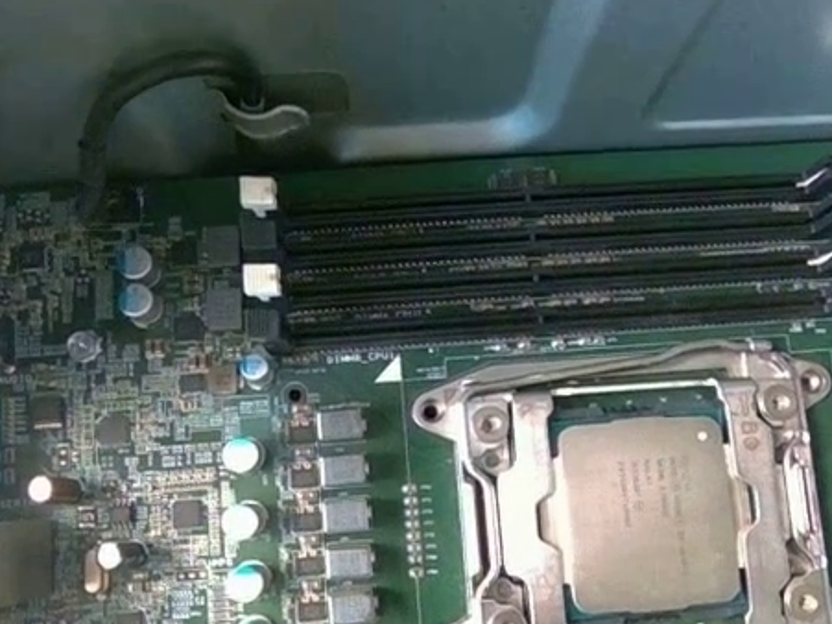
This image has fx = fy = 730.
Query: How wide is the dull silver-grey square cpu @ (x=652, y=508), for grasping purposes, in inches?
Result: 1.8
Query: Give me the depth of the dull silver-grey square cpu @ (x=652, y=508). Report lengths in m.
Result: 0.166
